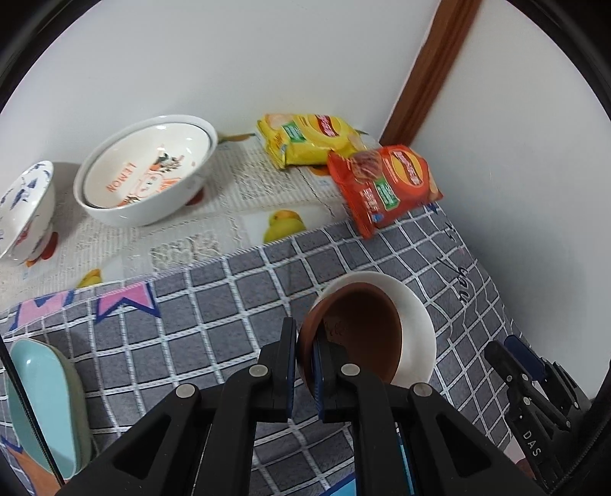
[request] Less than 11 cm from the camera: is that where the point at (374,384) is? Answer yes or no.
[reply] Yes.
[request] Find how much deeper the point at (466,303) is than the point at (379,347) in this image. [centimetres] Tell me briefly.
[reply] By about 13 cm.
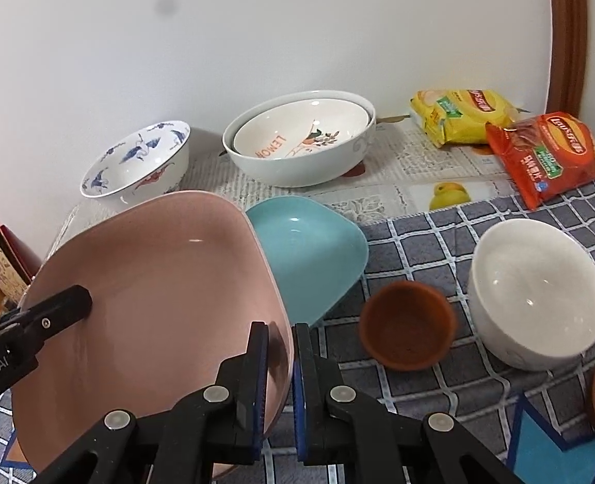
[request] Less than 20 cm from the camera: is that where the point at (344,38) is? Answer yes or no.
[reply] No.
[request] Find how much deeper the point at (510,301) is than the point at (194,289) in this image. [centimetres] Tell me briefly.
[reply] By about 6 cm.
